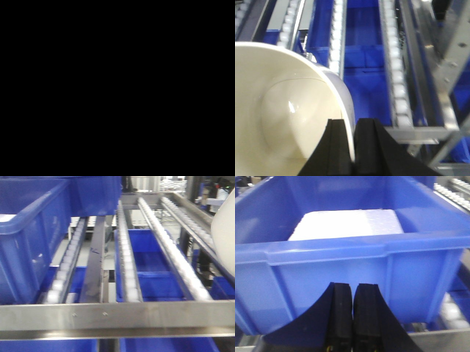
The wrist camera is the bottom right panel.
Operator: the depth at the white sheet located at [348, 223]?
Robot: 43.3 centimeters
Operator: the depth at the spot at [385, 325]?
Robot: 8.0 centimeters
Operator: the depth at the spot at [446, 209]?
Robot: 24.0 centimeters
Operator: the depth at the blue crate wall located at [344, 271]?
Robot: 21.3 centimeters
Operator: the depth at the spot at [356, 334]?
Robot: 7.7 centimeters
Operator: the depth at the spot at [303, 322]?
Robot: 7.5 centimeters
